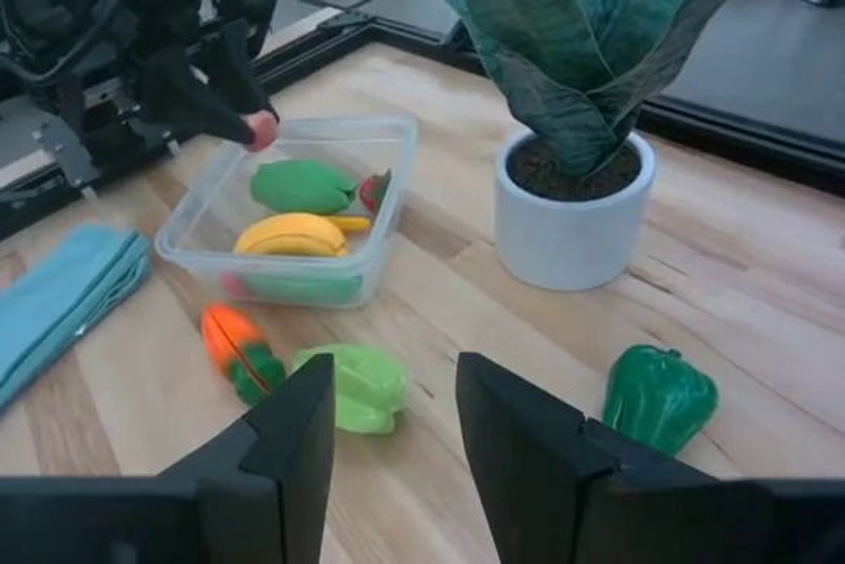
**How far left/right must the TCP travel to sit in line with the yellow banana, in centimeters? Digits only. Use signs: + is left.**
5.3

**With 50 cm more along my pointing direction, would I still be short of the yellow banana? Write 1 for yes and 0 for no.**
0

